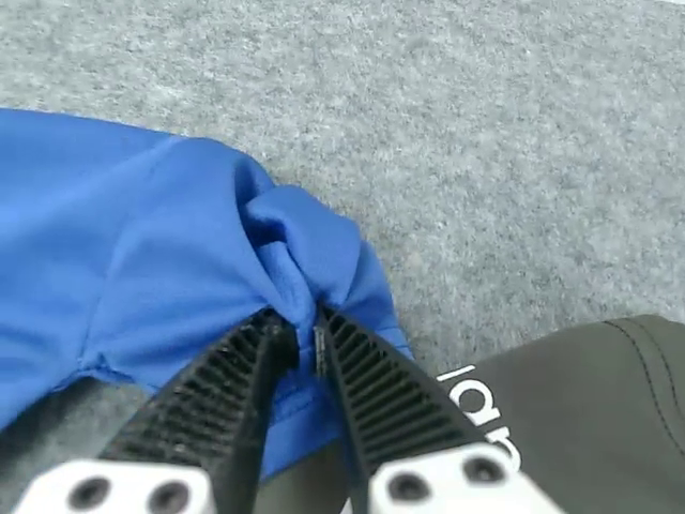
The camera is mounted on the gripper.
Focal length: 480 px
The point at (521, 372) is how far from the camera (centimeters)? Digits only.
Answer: 15.0
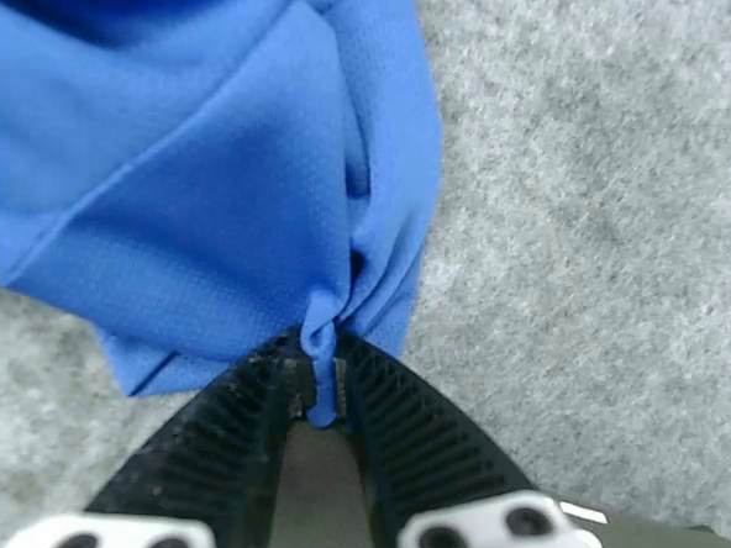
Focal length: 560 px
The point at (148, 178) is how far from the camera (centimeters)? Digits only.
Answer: 10.5
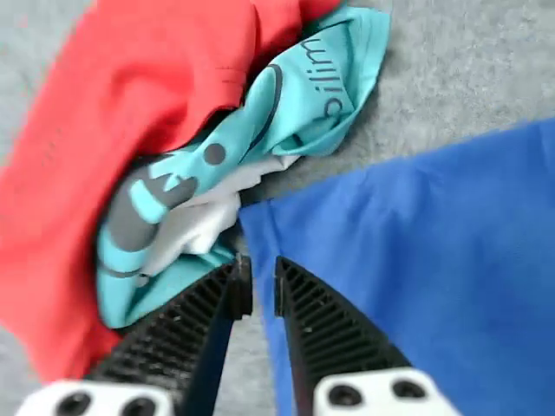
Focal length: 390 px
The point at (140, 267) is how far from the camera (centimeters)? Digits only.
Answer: 17.3
